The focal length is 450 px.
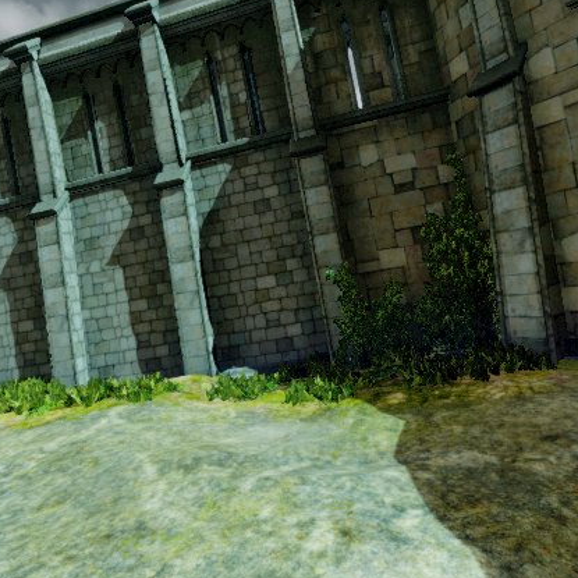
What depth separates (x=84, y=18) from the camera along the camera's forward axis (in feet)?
38.2

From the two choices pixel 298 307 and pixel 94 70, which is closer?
pixel 298 307

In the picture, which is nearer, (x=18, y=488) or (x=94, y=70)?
(x=18, y=488)

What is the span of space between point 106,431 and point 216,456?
263 centimetres

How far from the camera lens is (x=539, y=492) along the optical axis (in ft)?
13.9

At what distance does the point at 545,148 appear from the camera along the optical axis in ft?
26.9

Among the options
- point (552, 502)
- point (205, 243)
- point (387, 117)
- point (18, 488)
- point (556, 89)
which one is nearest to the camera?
point (552, 502)

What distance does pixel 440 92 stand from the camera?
32.9 ft

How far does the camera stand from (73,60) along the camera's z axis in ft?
38.8

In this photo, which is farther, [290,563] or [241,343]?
[241,343]

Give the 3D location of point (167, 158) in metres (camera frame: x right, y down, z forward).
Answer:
(-3.14, -3.43, 11.27)

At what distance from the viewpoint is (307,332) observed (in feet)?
35.7

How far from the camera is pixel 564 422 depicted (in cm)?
556

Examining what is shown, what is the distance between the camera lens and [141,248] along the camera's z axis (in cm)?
1187

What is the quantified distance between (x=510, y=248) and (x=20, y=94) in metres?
13.5

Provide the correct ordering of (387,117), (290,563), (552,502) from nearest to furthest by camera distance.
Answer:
(290,563), (552,502), (387,117)

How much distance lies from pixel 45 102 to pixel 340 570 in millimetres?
13372

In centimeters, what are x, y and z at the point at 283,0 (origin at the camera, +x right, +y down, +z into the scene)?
(-14, -708, 1031)

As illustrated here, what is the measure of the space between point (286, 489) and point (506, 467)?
2.28m

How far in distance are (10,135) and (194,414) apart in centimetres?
1053

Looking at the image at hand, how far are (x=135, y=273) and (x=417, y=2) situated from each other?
979 cm

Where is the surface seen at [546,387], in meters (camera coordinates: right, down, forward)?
(3.85, 1.44, 6.82)

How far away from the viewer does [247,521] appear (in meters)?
4.00
